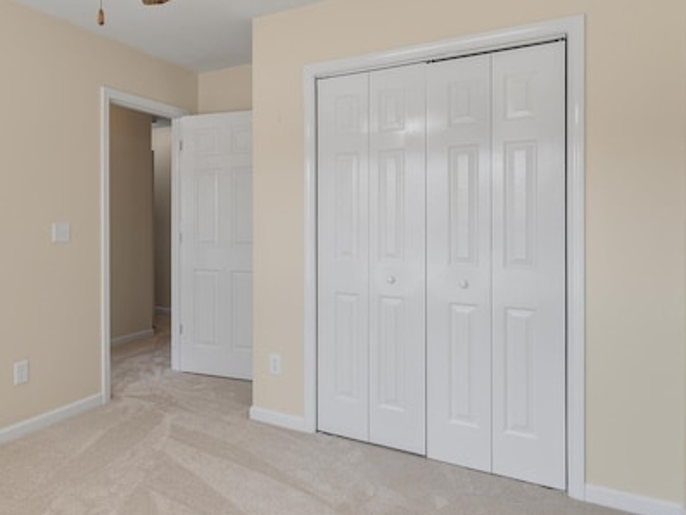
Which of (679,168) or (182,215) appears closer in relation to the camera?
(679,168)

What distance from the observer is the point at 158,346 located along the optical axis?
4812 mm

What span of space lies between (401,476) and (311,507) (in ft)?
1.72

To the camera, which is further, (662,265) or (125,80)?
(125,80)

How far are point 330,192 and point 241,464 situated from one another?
1520 mm

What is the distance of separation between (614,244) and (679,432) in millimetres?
786

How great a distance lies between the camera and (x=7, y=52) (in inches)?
101

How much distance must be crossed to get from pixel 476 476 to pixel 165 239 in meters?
5.16

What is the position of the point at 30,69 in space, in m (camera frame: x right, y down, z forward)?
(-1.84, -1.10, 2.69)

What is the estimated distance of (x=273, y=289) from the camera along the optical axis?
3.03 metres

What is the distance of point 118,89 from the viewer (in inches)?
129

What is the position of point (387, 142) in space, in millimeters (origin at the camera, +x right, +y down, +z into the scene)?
(230, -628, 2703)

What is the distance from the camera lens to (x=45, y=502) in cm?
210

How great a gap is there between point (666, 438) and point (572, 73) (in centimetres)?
157

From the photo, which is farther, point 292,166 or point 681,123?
point 292,166

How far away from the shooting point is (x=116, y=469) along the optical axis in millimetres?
2411

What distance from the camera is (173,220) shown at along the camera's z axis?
405cm

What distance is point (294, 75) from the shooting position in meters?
2.88

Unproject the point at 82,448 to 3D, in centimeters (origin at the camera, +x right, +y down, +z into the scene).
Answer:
(-142, 103, 262)

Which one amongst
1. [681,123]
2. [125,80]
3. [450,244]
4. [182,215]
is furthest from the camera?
[182,215]

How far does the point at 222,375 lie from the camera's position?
12.9 ft

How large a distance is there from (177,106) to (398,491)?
3.12m

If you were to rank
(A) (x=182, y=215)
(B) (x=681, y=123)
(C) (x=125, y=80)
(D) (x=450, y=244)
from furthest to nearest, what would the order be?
(A) (x=182, y=215) > (C) (x=125, y=80) > (D) (x=450, y=244) > (B) (x=681, y=123)
